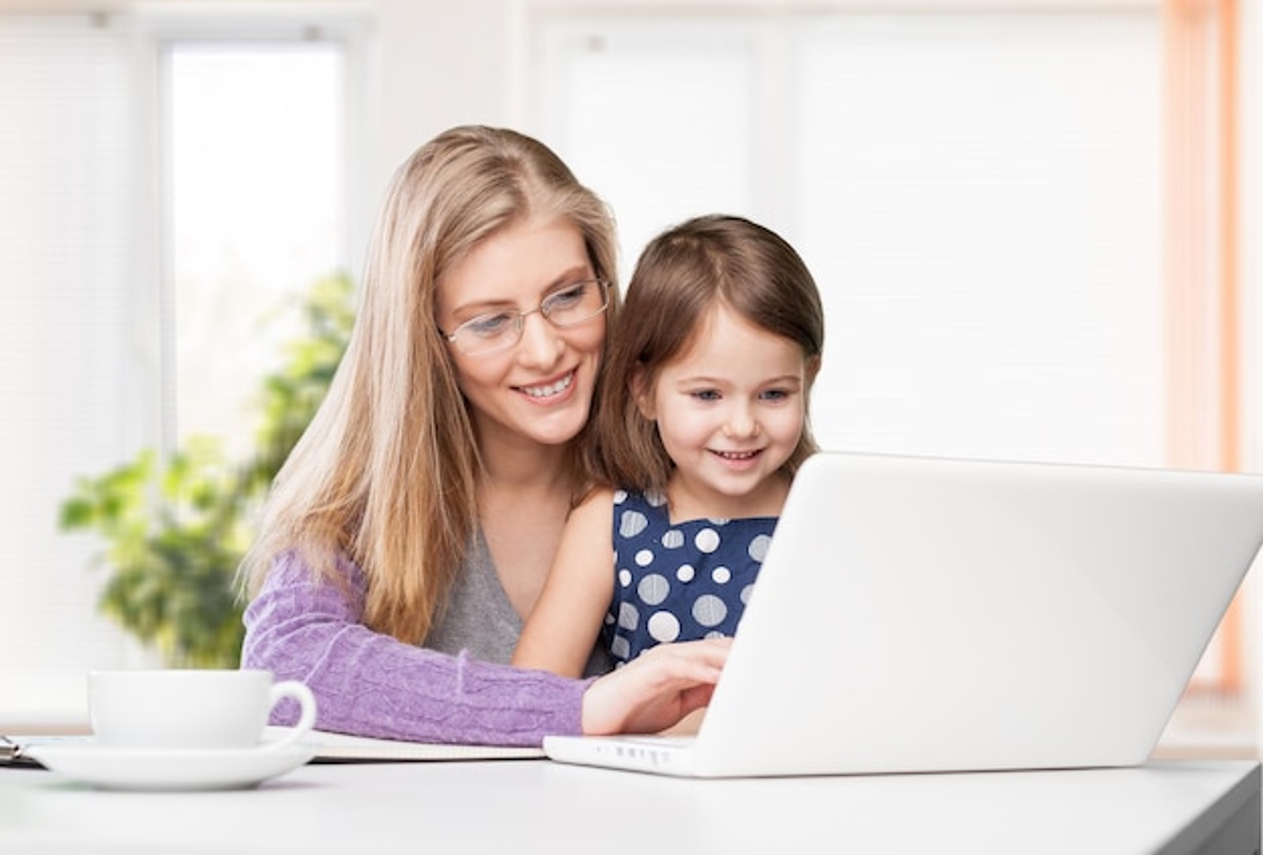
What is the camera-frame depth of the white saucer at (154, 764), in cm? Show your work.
Opposite edges: (30, 755), (315, 753)
Real size across the line of sight ≈ 12.9 cm
Size in pixels = √((315 − 30)² + (755 − 753)²) = 285 px
Focal length ≈ 3060 px
Distance from the camera = focal length × real size / size in pixels = 3060 × 12.9 / 285 = 138.5 cm
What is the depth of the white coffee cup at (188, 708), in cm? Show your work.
Opposite edges: (88, 708), (317, 708)
Real size across the line of sight ≈ 10.7 cm
Size in pixels = 317 − 88 = 229 px
Distance from the camera = focal length × real size / size in pixels = 3060 × 10.7 / 229 = 143.0 cm
